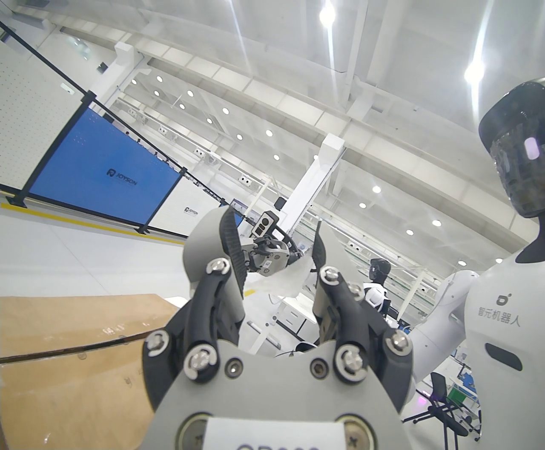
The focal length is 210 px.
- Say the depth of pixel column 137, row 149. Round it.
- 2.3 meters.
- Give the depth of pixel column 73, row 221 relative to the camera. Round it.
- 2.0 meters.
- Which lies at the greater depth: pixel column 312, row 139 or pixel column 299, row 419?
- Pixel column 312, row 139.
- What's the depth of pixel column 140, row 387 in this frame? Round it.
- 0.2 meters.
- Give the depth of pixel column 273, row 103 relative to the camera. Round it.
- 4.8 meters.
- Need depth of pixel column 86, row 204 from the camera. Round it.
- 2.1 meters.
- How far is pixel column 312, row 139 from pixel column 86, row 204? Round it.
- 4.6 meters.
